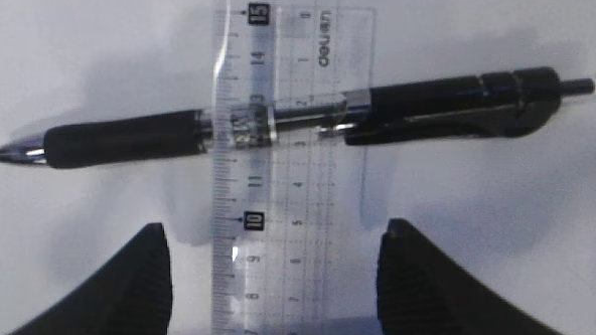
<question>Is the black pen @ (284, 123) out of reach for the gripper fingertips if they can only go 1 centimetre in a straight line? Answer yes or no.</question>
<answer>Yes.</answer>
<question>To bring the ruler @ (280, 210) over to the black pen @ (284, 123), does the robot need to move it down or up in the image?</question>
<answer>Up.</answer>
